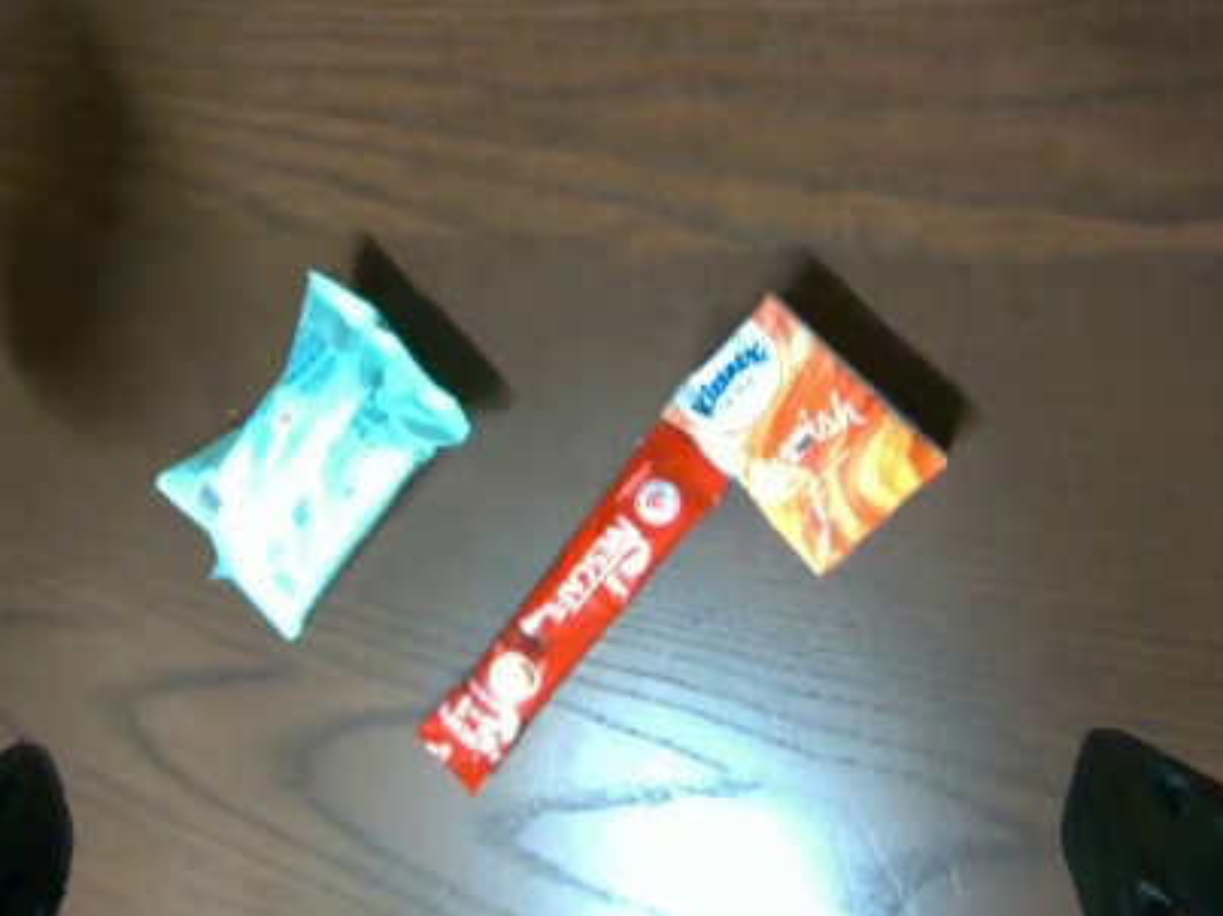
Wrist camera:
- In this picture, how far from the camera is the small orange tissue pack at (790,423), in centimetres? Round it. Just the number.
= 29
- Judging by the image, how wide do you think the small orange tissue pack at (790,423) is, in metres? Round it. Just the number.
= 0.05
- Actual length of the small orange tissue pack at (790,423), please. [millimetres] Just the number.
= 69
